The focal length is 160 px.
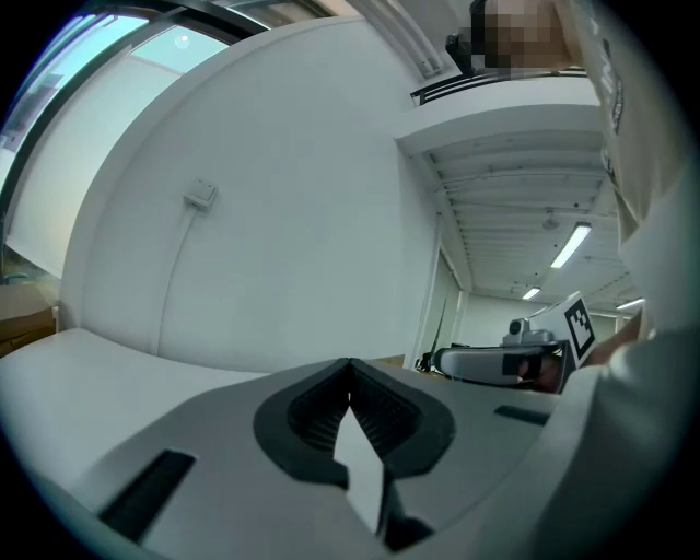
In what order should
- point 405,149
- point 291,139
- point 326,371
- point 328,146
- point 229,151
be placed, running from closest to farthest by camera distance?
point 326,371 → point 229,151 → point 291,139 → point 328,146 → point 405,149

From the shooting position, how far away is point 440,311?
2609 mm

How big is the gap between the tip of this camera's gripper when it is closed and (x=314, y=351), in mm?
675

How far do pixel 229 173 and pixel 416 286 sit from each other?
142.9cm

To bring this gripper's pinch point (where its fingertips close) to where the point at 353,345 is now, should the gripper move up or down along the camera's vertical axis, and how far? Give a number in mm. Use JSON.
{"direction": "down", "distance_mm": 312}

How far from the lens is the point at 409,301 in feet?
4.313

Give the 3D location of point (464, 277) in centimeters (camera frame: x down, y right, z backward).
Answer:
(-5.4, 255.5, -326.9)

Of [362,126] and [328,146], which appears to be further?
[362,126]

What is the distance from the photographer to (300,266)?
2.066ft

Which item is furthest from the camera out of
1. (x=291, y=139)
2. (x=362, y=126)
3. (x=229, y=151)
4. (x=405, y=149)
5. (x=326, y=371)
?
(x=405, y=149)

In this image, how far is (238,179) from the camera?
43.3 centimetres

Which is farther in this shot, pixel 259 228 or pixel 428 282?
pixel 428 282

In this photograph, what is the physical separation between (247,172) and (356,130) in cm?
69.4

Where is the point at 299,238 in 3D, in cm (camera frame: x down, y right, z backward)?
(-15.8, -19.8, -61.5)

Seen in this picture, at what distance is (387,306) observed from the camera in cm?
108.5

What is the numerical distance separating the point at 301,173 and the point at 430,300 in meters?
1.571

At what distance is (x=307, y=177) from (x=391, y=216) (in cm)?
61.6

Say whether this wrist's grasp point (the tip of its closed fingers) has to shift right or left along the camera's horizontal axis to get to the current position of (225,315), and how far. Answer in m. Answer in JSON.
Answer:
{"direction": "left", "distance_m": 0.407}

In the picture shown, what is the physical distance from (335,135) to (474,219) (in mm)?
2061

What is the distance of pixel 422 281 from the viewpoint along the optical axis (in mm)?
1488

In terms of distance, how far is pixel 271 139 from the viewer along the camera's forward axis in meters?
0.476

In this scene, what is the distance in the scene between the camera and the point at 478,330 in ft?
11.168

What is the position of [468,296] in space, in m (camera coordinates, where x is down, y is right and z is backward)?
(0.452, 3.088, -3.756)

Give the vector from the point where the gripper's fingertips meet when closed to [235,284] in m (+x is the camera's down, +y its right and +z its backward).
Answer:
(-0.036, -0.376, -0.360)

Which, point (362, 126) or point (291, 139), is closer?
point (291, 139)

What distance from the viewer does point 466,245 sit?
2407 millimetres

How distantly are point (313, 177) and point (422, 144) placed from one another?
1.037m
